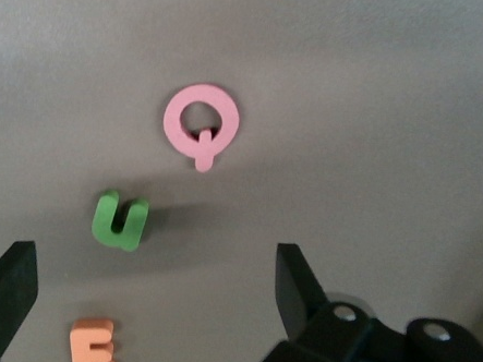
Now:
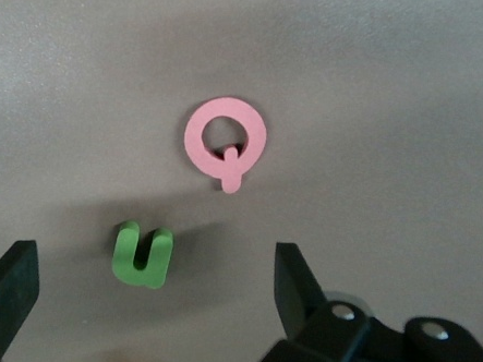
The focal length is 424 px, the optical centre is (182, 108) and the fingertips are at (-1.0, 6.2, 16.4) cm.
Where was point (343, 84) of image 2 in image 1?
[317, 79]
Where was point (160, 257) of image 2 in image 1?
[136, 224]
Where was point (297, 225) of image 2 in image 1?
[263, 204]
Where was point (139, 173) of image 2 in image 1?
[121, 147]
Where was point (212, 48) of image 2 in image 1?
[195, 37]
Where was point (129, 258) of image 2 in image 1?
[108, 222]
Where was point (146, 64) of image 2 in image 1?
[134, 48]
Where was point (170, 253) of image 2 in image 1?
[145, 221]
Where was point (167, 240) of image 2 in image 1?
[143, 209]
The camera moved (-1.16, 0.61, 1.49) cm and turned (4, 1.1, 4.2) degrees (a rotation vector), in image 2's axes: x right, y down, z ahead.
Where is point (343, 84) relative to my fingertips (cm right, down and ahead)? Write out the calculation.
Match in image 1: (317, 79)
Lens distortion: small
Without the rotation = (317, 79) rotated by (-4, -1.1, -4.2) degrees = (306, 99)
Shift in x = 306 - 343 = -37 px
Pixels from centre = 306 - 182 = 124 px
Depth = (focal length * move right - pixels from centre * move ahead) / shift = (424 * (-1.16) - 124 * 1.49) / (-37) = (-491.84 - 184.76) / (-37) = -676.6 / (-37) = 18.3 cm
Right of the camera = (x - centre x) * depth / focal length = (343 - 182) * 18.3 / 424 = 6.9 cm
Down from the camera = (y - centre y) * depth / focal length = (84 - 108) * 18.3 / 424 = -1.0 cm
From the fingertips = (right, down, depth) - fingertips = (6.9, -1.0, 18.3) - (-1.0, 6.2, 16.4) = (7.9, -7.2, 1.9) cm
Would the fingertips close on that exact spot? no
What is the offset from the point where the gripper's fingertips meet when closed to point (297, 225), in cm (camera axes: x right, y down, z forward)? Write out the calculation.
Match in image 1: (263, 204)
Lens distortion: small
Without the rotation = (263, 204) rotated by (-4, -1.1, -4.2) degrees = (264, 229)
Shift in x = 264 - 297 = -33 px
Pixels from centre = 264 - 182 = 82 px
Depth = (focal length * move right - pixels from centre * move ahead) / shift = (424 * (-1.16) - 82 * 1.49) / (-33) = (-491.84 - 122.18) / (-33) = -614.02 / (-33) = 18.6 cm
Right of the camera = (x - centre x) * depth / focal length = (297 - 182) * 18.6 / 424 = 5.0 cm
Down from the camera = (y - centre y) * depth / focal length = (225 - 108) * 18.6 / 424 = 5.1 cm
From the fingertips = (right, down, depth) - fingertips = (5.0, 5.1, 18.6) - (-1.0, 6.2, 16.4) = (6.0, -1.1, 2.2) cm
Would the fingertips close on that exact spot? no
